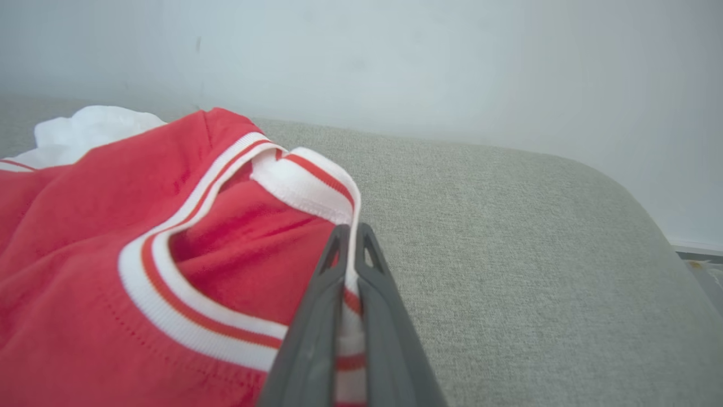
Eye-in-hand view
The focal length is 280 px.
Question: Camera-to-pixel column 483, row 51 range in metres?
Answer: 0.320 meters.

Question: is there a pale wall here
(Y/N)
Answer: Y.

